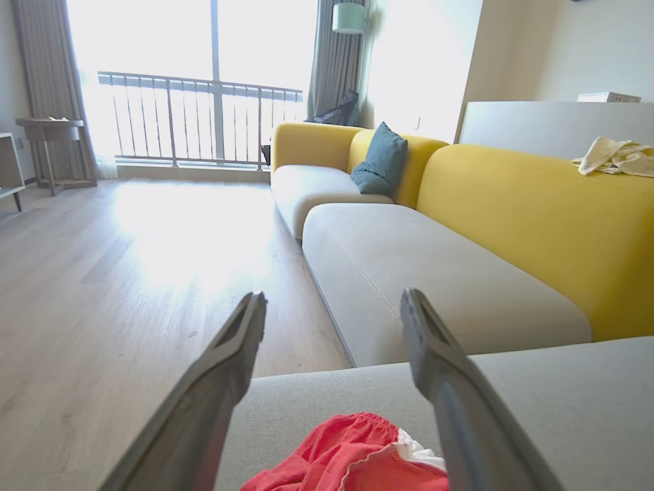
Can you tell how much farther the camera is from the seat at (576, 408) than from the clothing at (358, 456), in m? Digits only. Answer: 0.19
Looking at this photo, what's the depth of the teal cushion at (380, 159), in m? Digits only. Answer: 1.77
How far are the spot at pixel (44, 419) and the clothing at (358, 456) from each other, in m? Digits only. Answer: 0.91
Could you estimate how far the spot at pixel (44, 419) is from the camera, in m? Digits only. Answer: 0.80
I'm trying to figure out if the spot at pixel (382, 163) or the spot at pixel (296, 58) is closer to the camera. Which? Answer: spot at pixel (382, 163)
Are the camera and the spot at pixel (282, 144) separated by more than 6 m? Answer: No.
